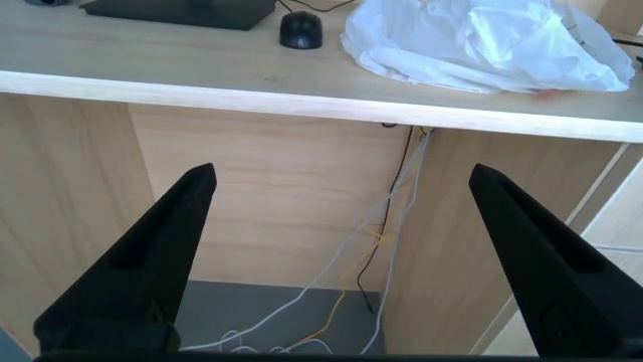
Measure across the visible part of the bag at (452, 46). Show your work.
Real size ≈ 27.7 cm
Edge pixels: (343, 46), (618, 46)
Apparent size = 618 - 343 = 275 px
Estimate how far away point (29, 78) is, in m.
0.265
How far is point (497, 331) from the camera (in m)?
0.480
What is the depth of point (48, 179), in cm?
57.7
